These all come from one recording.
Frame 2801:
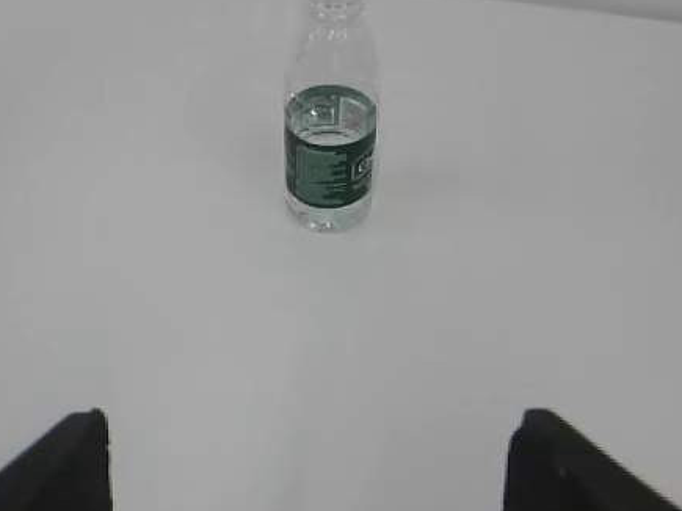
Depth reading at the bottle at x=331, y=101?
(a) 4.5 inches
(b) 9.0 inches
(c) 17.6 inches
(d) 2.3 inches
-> c
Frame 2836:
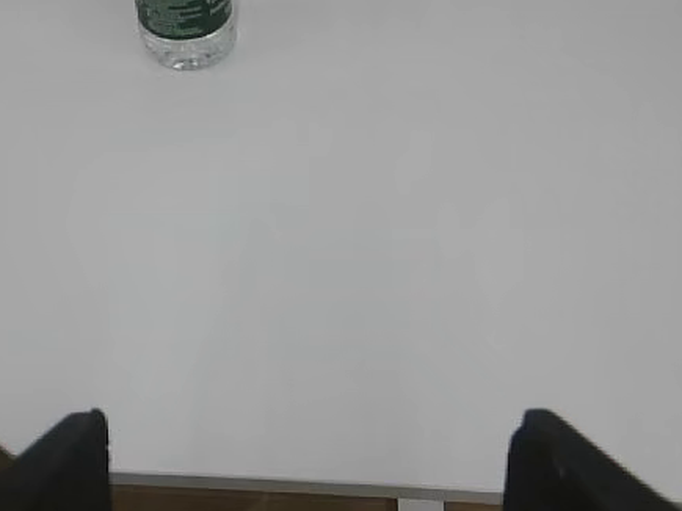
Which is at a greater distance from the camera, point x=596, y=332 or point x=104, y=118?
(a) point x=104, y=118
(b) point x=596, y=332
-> a
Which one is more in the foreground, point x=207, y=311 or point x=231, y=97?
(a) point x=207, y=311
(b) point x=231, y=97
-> a
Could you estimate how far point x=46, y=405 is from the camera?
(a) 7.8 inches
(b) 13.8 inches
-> b
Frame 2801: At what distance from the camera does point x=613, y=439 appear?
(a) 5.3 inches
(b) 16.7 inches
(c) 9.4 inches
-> b
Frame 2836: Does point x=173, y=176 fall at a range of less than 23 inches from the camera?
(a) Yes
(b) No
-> a
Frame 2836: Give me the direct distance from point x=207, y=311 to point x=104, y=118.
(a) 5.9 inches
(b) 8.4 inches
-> a
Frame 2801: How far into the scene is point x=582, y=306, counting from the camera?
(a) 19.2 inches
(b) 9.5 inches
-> a
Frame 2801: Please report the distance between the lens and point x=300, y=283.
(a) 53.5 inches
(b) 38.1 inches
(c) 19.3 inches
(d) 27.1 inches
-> c
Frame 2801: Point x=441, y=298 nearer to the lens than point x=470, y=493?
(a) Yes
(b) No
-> b
